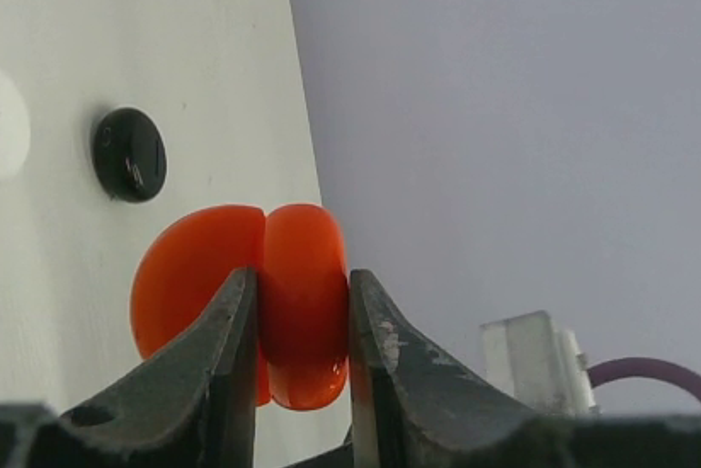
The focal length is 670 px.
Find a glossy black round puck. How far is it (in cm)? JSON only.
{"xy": [126, 143], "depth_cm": 32.6}
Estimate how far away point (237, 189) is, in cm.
52.7
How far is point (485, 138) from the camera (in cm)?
84.6
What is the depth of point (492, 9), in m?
0.831
